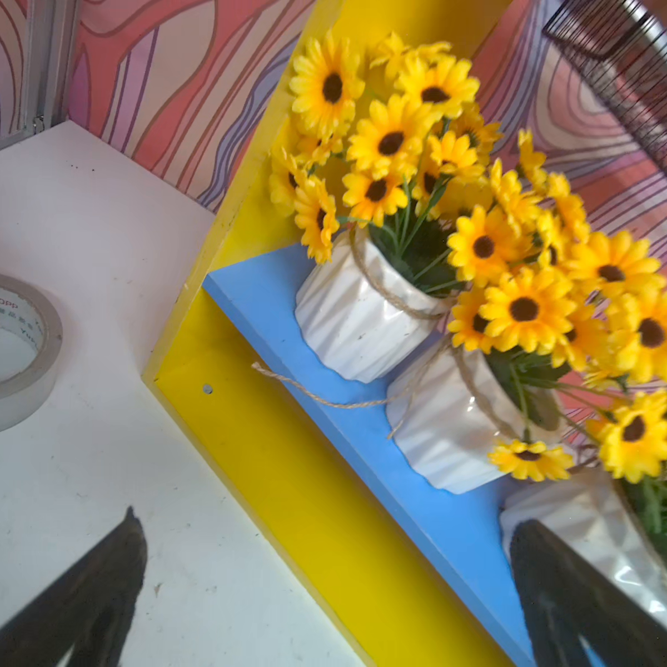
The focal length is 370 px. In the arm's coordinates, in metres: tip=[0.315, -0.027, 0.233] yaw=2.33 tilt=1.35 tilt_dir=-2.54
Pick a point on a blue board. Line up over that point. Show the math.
Blue board: pixel (451, 524)
Spot straight below the gripper: (111, 665)
Gap right in the picture: about 0.151 m
Gap up in the picture: about 0.060 m
Picture right, in the arm's axes = (cos(yaw), sin(yaw)) = (cos(2.33), sin(2.33)) = (-0.688, 0.725)
Picture up, in the arm's axes = (-sin(yaw), cos(yaw)) = (-0.725, -0.688)
Move = gap right * picture right + gap up * picture up = 0.151 * (-0.688, 0.725) + 0.060 * (-0.725, -0.688) = (-0.147, 0.068) m
Target = tip + move = (0.315, -0.027) + (-0.147, 0.068) = (0.168, 0.041) m
Length of the move = sqrt((-0.147)^2 + 0.068^2) = 0.162 m
Lined up before moving (within 0.02 m)? 0.162 >= 0.02, so no
